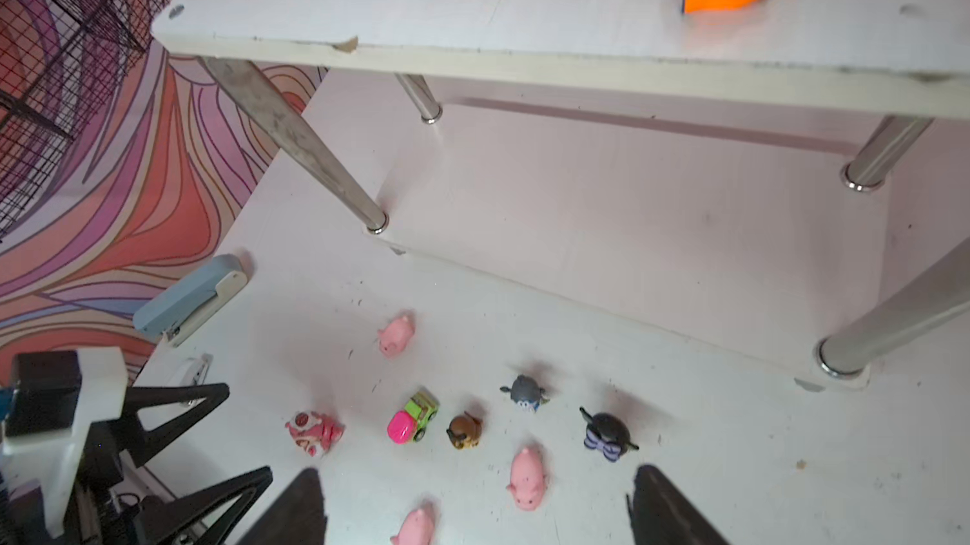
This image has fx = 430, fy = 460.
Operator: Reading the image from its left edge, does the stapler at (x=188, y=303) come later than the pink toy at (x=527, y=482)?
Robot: no
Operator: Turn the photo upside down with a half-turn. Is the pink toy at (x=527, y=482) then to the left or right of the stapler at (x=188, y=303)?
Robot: left
